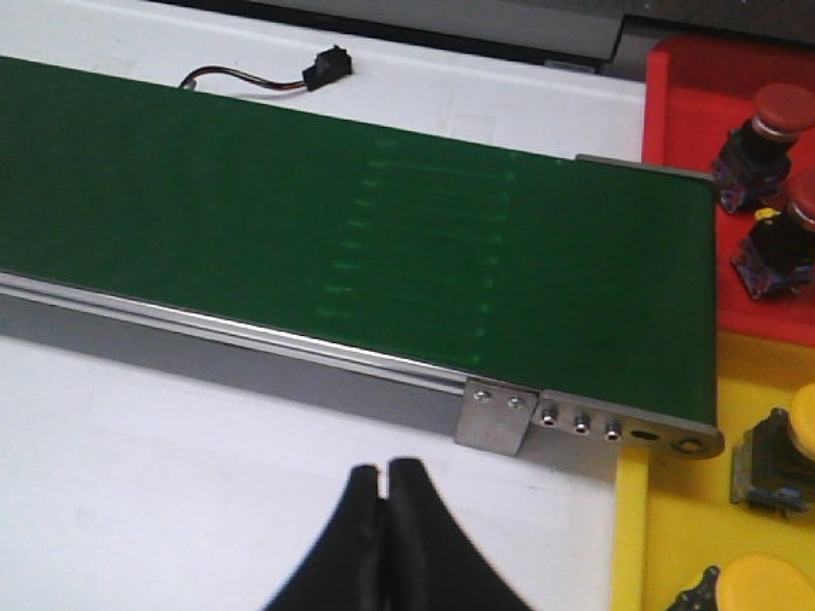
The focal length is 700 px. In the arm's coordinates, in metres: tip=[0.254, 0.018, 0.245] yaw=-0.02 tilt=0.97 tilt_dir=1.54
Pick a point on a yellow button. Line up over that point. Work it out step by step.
Yellow button: pixel (771, 606)
Going straight down, the gripper lands: below the picture
Error right in the picture: about 0.138 m
Error up in the picture: about 0.023 m
Picture right, in the arm's axes = (cos(yaw), sin(yaw)) = (cos(-0.02), sin(-0.02)) = (1.000, -0.020)
Picture up, in the arm's axes = (-sin(yaw), cos(yaw)) = (0.020, 1.000)
Move = error right * picture right + error up * picture up = 0.138 * (1.000, -0.020) + 0.023 * (0.020, 1.000) = (0.138, 0.020) m
Goal = tip + move = (0.254, 0.018) + (0.138, 0.020) = (0.392, 0.038) m
Distance to move = sqrt(0.138^2 + 0.020^2) = 0.139 m
Lined up to begin with (within 0.02 m)? 0.139 >= 0.02, so no
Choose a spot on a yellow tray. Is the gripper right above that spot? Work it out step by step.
Yellow tray: pixel (678, 523)
Going straight down, the gripper lands: below the picture
Error right in the picture: about 0.142 m
Error up in the picture: about 0.080 m
Picture right, in the arm's axes = (cos(yaw), sin(yaw)) = (cos(-0.02), sin(-0.02)) = (1.000, -0.020)
Picture up, in the arm's axes = (-sin(yaw), cos(yaw)) = (0.020, 1.000)
Move = error right * picture right + error up * picture up = 0.142 * (1.000, -0.020) + 0.080 * (0.020, 1.000) = (0.144, 0.077) m
Goal = tip + move = (0.254, 0.018) + (0.144, 0.077) = (0.398, 0.095) m
Distance to move = sqrt(0.144^2 + 0.077^2) = 0.163 m
Lined up (within 0.02 m)? 0.163 >= 0.02, so no
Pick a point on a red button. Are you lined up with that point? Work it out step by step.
Red button: pixel (790, 107)
Going straight down, the gripper lands: below the picture
Error right in the picture: about 0.232 m
Error up in the picture: about 0.291 m
Picture right, in the arm's axes = (cos(yaw), sin(yaw)) = (cos(-0.02), sin(-0.02)) = (1.000, -0.020)
Picture up, in the arm's axes = (-sin(yaw), cos(yaw)) = (0.020, 1.000)
Move = error right * picture right + error up * picture up = 0.232 * (1.000, -0.020) + 0.291 * (0.020, 1.000) = (0.238, 0.286) m
Goal = tip + move = (0.254, 0.018) + (0.238, 0.286) = (0.492, 0.304) m
Distance to move = sqrt(0.238^2 + 0.286^2) = 0.372 m
Lined up (within 0.02 m)? 0.372 >= 0.02, so no
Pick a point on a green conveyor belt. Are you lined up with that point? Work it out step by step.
Green conveyor belt: pixel (536, 271)
Going straight down, the gripper lands: below the picture
Error right in the picture: about 0.075 m
Error up in the picture: about 0.183 m
Picture right, in the arm's axes = (cos(yaw), sin(yaw)) = (cos(-0.02), sin(-0.02)) = (1.000, -0.020)
Picture up, in the arm's axes = (-sin(yaw), cos(yaw)) = (0.020, 1.000)
Move = error right * picture right + error up * picture up = 0.075 * (1.000, -0.020) + 0.183 * (0.020, 1.000) = (0.079, 0.181) m
Goal = tip + move = (0.254, 0.018) + (0.079, 0.181) = (0.333, 0.199) m
Distance to move = sqrt(0.079^2 + 0.181^2) = 0.197 m
Lined up (within 0.02 m)? 0.197 >= 0.02, so no
